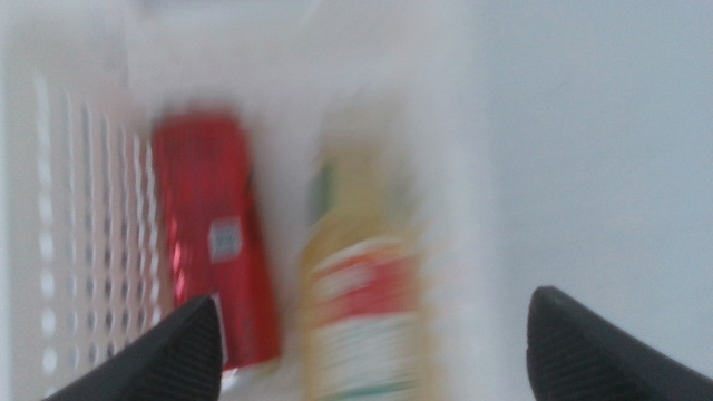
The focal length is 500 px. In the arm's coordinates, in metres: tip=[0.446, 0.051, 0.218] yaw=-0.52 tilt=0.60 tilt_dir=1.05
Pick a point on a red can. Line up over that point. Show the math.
Red can: at (217, 262)
Going straight down, the gripper lands at: (372, 317)
Gap right in the picture ~ -0.083 m
Gap up in the picture ~ 0.033 m
Picture right, in the arm's axes = (cos(yaw), sin(yaw)) = (cos(-0.52), sin(-0.52)) = (0.868, -0.497)
Picture up, in the arm's axes = (-sin(yaw), cos(yaw)) = (0.497, 0.868)
Move = gap right * picture right + gap up * picture up = -0.083 * (0.868, -0.497) + 0.033 * (0.497, 0.868) = (-0.056, 0.070) m
New position = tip + move = (0.446, 0.051) + (-0.056, 0.070) = (0.390, 0.121) m
Length of the move = sqrt((-0.056)**2 + 0.070**2) = 0.090 m
Lined up to begin with (within 0.02 m)? 0.090 >= 0.02, so no
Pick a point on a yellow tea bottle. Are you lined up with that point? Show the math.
Yellow tea bottle: at (362, 301)
Going straight down, the gripper lands at: (372, 317)
Gap right in the picture ~ -0.004 m
Gap up in the picture ~ 0.008 m
Picture right, in the arm's axes = (cos(yaw), sin(yaw)) = (cos(-0.52), sin(-0.52)) = (0.868, -0.497)
Picture up, in the arm's axes = (-sin(yaw), cos(yaw)) = (0.497, 0.868)
Move = gap right * picture right + gap up * picture up = -0.004 * (0.868, -0.497) + 0.008 * (0.497, 0.868) = (0.001, 0.009) m
New position = tip + move = (0.446, 0.051) + (0.001, 0.009) = (0.447, 0.060) m
Length of the move = sqrt(0.001**2 + 0.009**2) = 0.009 m
Lined up (within 0.02 m)? 0.009 < 0.02, so yes
